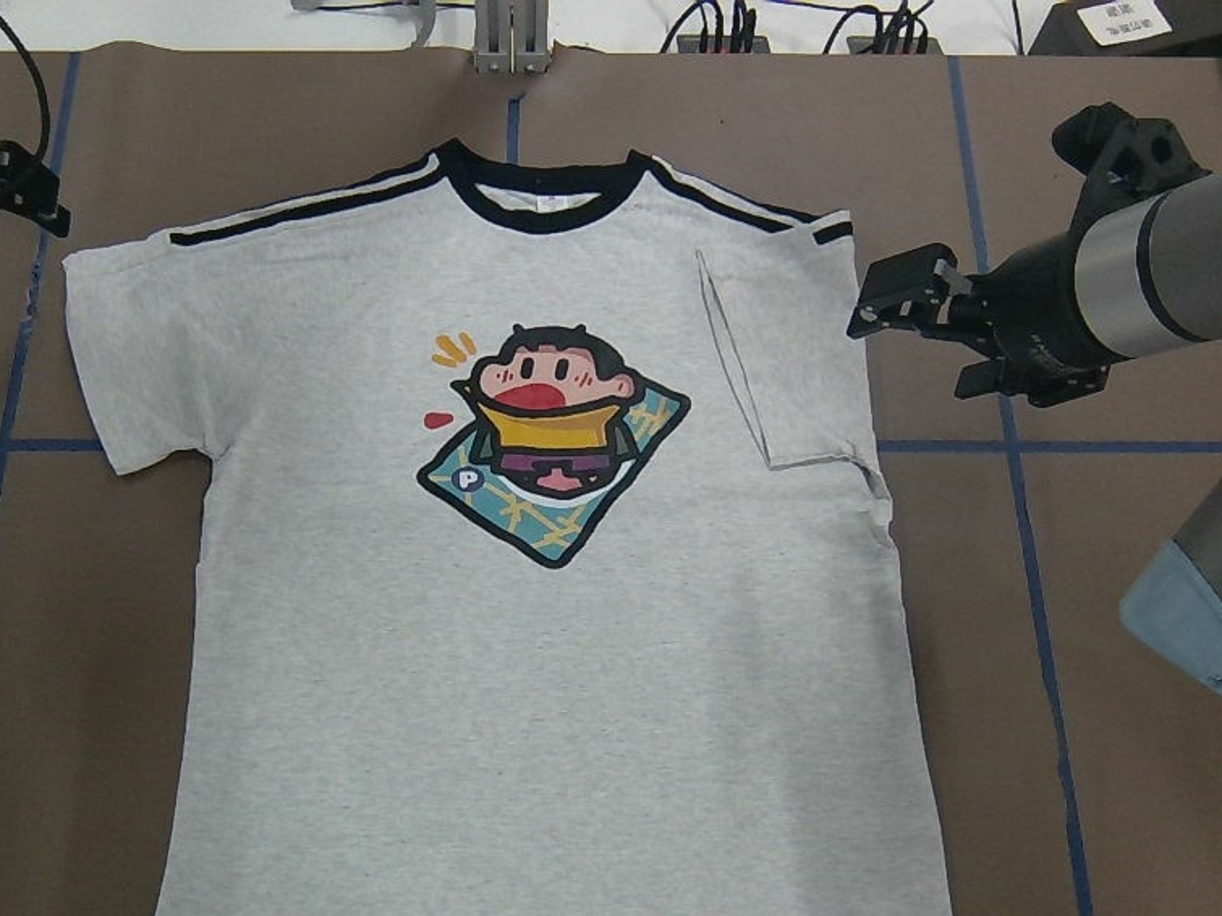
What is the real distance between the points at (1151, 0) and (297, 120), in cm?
85.0
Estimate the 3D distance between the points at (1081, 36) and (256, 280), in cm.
83.3
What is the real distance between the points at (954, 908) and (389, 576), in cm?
46.6
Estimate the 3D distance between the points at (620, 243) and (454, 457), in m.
0.249
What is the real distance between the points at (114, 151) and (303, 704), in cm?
53.2
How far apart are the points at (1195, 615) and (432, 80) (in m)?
0.791
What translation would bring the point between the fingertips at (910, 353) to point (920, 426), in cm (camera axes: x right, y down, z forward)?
6.1, 2.6, 16.1
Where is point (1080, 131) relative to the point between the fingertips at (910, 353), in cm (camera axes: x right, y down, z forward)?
4.2, -8.8, -14.6
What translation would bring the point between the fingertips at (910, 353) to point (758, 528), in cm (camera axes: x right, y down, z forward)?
-7.6, 10.9, 12.7
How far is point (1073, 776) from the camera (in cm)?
81.4
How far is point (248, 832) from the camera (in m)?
0.789
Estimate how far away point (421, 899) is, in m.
0.773
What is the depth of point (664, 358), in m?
0.928
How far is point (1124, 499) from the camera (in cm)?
89.1
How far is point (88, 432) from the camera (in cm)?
89.7
